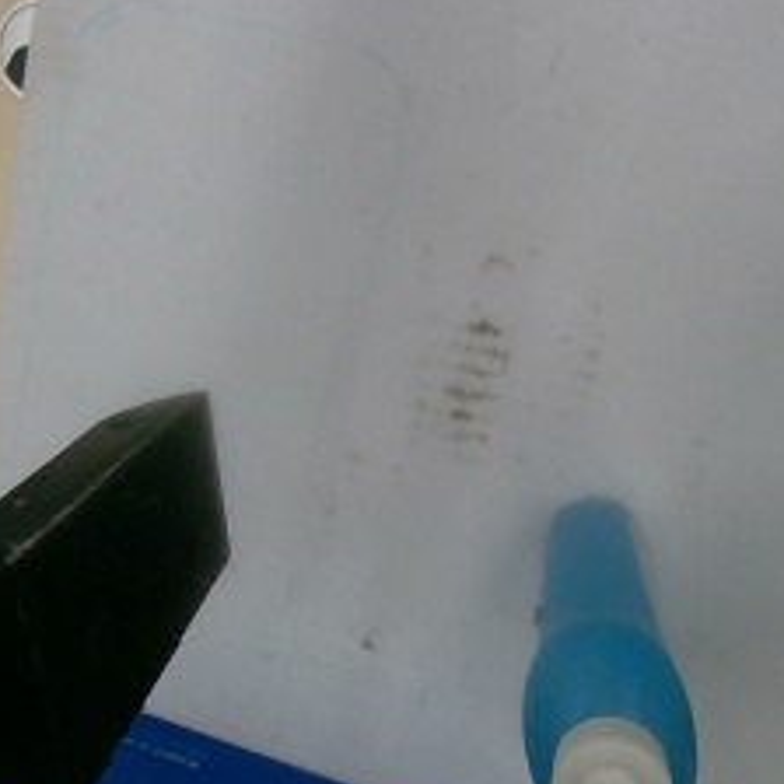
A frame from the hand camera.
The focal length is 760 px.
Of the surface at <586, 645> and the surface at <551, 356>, the surface at <551, 356> is lower.
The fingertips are 26.6 centimetres off the table.
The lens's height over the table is 37.8 centimetres.
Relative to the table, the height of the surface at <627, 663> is 16.1 centimetres.
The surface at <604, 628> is 15.1 centimetres above the table.
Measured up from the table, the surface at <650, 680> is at 16.4 centimetres.
